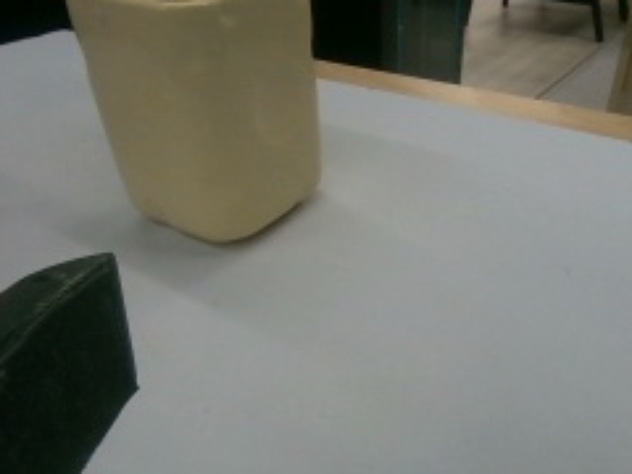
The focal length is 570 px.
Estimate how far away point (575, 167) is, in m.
0.344
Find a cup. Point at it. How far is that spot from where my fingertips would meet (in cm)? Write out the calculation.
Where the fingertips would meet: at (418, 320), depth ≈ 11.2 cm
Cup: at (193, 38), depth ≈ 21.6 cm
Ahead = object depth - fingertip depth = 21.6 - 11.2 = 10.4 cm
Right of the fingertips ≈ -7.7 cm
Down from the fingertips ≈ -10.1 cm
Total distance = sqrt(ahead^2 + right^2 + down^2) = sqrt(10.4^2 + (-7.7)^2 + (-10.1)^2) = 16.4 cm
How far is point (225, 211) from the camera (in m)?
0.264
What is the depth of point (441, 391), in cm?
20.5
